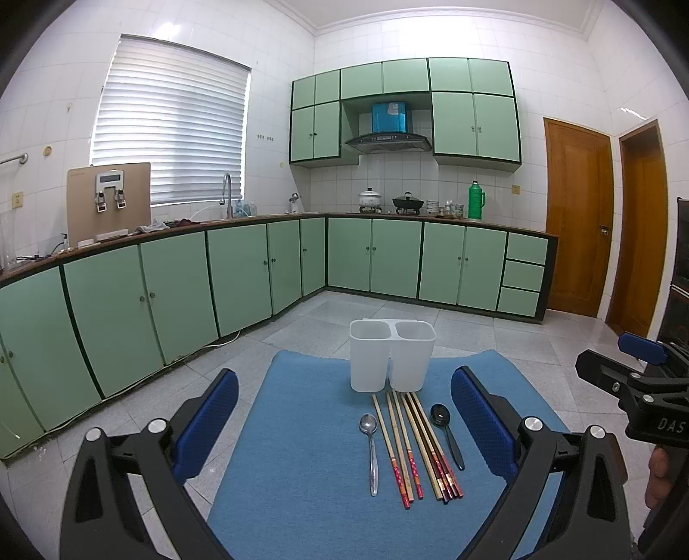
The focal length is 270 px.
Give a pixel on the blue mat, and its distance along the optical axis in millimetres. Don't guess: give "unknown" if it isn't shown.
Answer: [302, 452], 337 mm
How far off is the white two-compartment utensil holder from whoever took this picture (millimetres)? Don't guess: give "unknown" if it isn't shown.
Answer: 443 mm
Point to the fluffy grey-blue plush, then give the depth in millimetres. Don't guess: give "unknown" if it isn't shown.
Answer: unknown
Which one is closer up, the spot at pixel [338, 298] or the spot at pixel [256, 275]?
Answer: the spot at pixel [256, 275]
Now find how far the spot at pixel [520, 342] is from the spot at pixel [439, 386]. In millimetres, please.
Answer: 1583 mm
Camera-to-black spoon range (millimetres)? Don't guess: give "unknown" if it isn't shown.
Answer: 364 mm
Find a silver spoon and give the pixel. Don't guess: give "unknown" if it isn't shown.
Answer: [370, 448]
